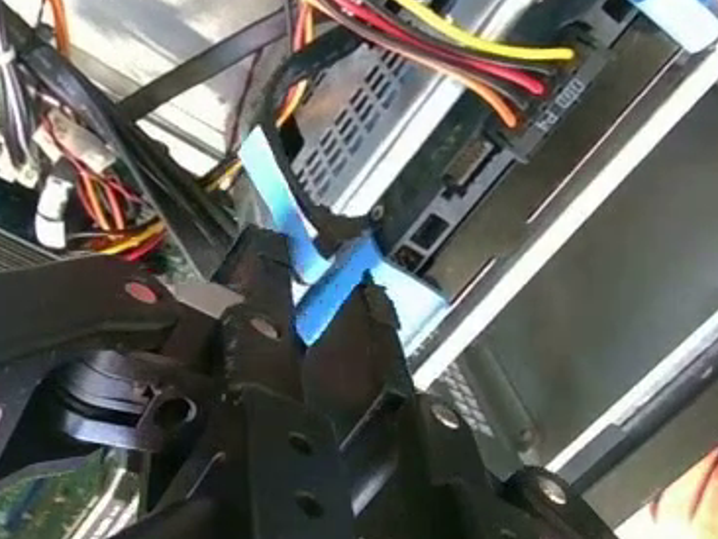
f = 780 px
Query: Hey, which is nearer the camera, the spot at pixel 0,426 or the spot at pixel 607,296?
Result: spot at pixel 0,426
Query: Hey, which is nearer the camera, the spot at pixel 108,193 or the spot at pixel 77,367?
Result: spot at pixel 77,367
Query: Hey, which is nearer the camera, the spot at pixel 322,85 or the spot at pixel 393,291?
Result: spot at pixel 393,291
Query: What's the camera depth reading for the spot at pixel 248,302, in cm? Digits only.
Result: 12.3
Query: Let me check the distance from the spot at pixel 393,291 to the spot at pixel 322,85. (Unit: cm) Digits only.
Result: 8.3
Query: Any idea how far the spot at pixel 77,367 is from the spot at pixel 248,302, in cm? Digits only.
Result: 3.4
